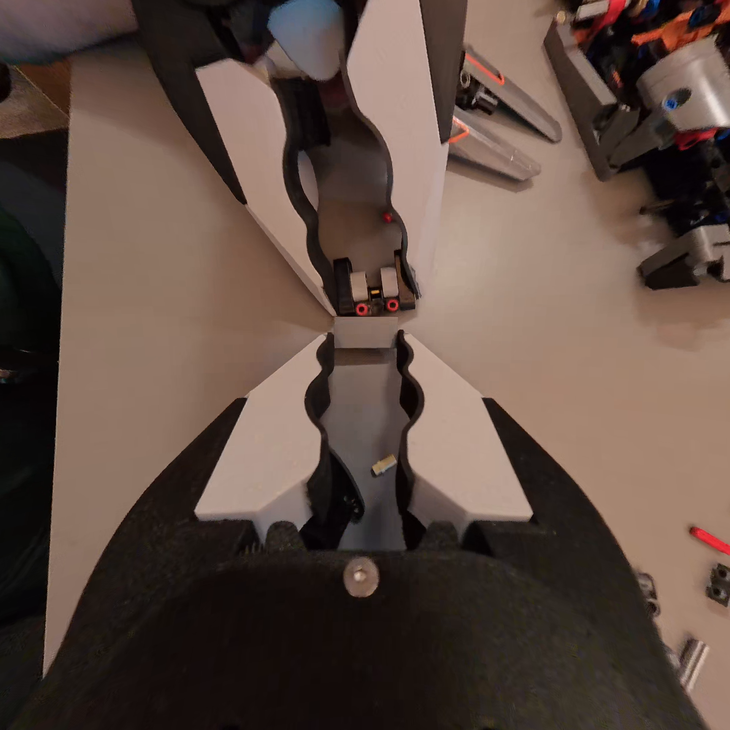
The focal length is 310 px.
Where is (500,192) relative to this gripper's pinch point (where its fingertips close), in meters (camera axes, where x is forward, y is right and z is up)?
(0.022, 0.077, 0.083)

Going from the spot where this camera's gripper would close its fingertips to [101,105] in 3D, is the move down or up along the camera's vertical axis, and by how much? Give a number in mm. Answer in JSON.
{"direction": "up", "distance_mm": 155}

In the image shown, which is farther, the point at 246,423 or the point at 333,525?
the point at 333,525

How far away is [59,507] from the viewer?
0.523 ft

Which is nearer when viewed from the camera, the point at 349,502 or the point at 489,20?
the point at 349,502

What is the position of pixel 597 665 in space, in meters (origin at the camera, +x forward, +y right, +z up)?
(0.041, 0.031, -0.040)

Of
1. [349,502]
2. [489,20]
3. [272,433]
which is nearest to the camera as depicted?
[272,433]

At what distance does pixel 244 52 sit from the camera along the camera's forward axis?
4.24 inches

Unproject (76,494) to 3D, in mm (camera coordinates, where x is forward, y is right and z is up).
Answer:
(160, -150, -67)

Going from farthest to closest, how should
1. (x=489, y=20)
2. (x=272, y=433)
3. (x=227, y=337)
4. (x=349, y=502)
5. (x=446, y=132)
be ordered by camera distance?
(x=489, y=20) > (x=227, y=337) > (x=349, y=502) > (x=446, y=132) > (x=272, y=433)

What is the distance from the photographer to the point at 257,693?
3.8cm

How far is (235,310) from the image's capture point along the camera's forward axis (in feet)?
0.57

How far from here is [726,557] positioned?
0.453 ft

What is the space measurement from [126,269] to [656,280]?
0.29 meters

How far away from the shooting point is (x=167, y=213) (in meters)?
0.18

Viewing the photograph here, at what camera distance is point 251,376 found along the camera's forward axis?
166mm

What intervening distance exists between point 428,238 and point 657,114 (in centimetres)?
11.7

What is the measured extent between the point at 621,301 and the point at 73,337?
11.87 inches

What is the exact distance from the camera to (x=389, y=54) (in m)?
0.09

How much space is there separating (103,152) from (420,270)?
0.22 meters

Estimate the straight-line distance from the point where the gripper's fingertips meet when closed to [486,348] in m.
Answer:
0.06

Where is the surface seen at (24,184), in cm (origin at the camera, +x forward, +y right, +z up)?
(26.1, -29.0, 15.3)

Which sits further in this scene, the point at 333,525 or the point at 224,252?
the point at 224,252

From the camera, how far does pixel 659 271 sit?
0.493 ft

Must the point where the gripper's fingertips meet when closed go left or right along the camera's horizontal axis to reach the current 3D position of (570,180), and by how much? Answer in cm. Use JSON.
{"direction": "right", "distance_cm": 11.6}

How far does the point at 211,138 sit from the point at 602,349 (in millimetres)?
198

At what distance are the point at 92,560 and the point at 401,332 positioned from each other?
19.2 cm
